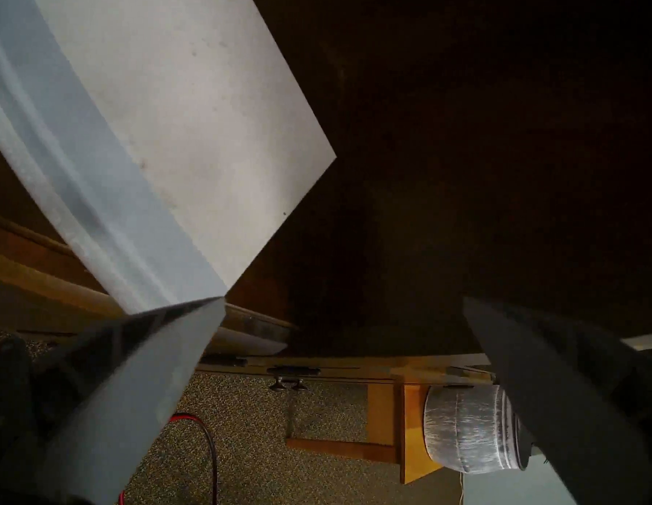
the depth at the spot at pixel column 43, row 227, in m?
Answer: 0.137 m.
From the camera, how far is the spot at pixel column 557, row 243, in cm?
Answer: 18.1 cm.
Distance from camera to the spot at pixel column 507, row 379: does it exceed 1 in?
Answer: Yep.
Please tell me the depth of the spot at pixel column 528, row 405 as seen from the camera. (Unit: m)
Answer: 0.080 m.
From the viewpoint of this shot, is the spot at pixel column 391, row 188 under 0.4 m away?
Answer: Yep.
